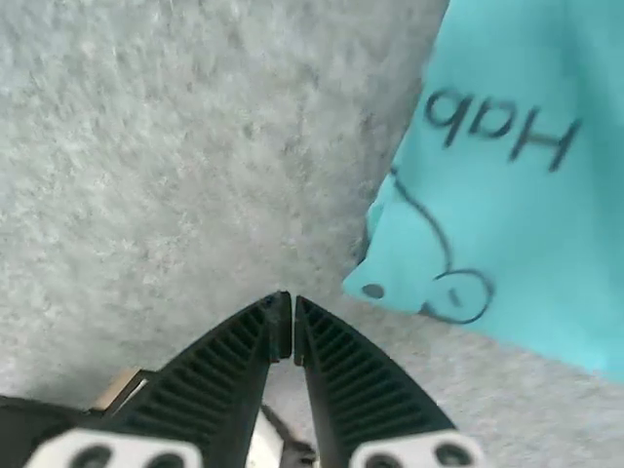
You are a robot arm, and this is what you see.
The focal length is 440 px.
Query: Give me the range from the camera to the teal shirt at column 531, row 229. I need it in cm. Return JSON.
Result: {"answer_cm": 15.7}
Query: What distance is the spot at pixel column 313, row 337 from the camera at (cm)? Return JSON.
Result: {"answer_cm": 11.3}
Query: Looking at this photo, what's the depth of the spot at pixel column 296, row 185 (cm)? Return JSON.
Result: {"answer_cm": 19.1}
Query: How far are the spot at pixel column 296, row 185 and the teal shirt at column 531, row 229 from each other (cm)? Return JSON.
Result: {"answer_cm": 9.3}
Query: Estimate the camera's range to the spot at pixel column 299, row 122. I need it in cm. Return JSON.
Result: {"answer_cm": 17.6}
